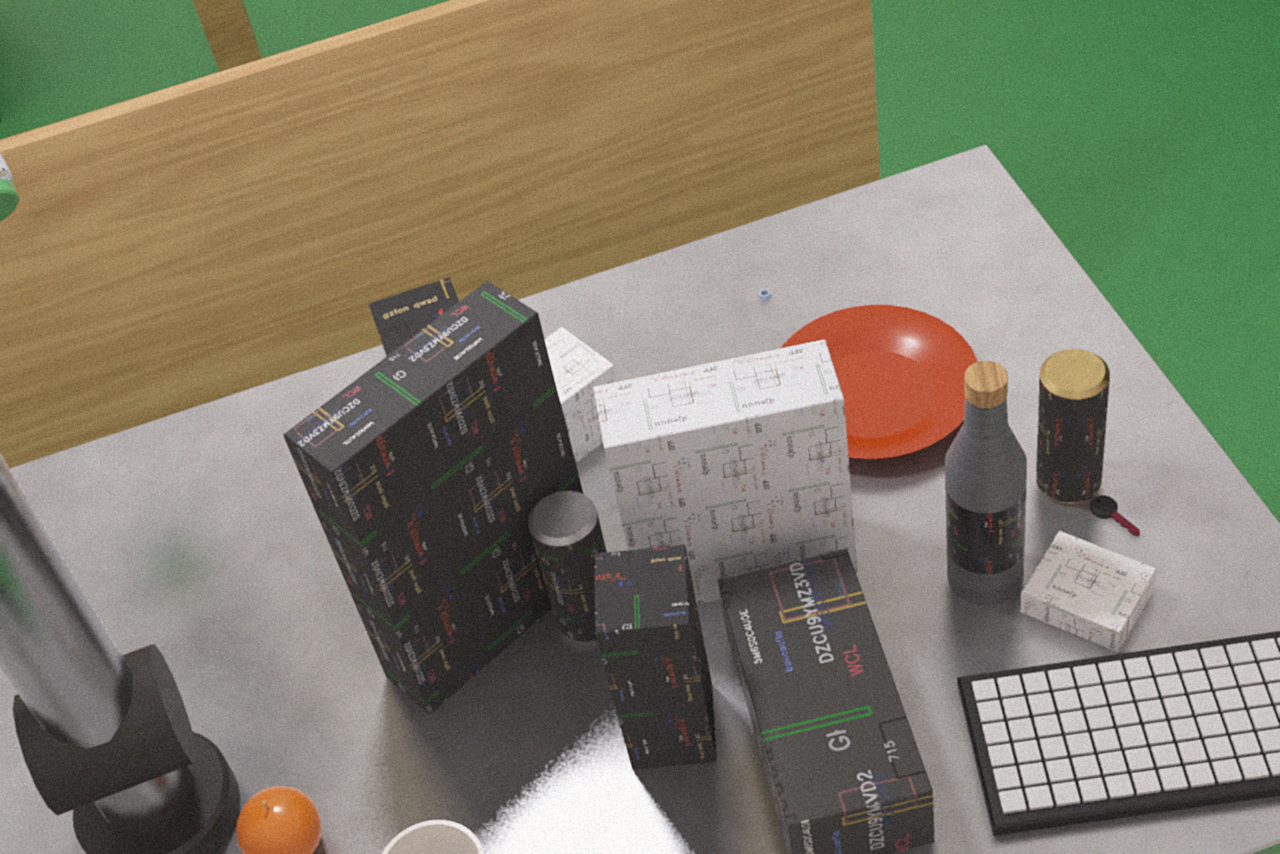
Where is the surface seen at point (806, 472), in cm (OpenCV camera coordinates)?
(12.5, 3.4, 136.2)

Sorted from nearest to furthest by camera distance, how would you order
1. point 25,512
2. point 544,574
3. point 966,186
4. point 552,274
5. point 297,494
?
point 25,512 → point 544,574 → point 297,494 → point 966,186 → point 552,274

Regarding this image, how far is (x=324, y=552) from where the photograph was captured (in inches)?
61.13

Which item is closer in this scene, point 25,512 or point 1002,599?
point 25,512

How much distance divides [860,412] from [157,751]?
654 mm

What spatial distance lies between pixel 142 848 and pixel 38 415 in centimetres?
83.9

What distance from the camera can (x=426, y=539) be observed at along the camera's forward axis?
1.32 m

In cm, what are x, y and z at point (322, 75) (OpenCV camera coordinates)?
(-32.6, -36.1, 186.1)

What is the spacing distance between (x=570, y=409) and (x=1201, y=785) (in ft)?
1.93

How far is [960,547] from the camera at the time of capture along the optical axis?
4.535 ft

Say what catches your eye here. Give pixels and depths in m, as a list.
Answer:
- can (1071,425): 1.403 m

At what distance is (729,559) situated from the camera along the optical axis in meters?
1.42

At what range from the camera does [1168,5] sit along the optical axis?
341.2 centimetres

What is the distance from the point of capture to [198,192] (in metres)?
1.91

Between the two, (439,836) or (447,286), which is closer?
(439,836)

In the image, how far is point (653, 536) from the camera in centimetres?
139.0

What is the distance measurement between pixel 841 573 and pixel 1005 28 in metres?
2.30

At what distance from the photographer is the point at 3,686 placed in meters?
1.50
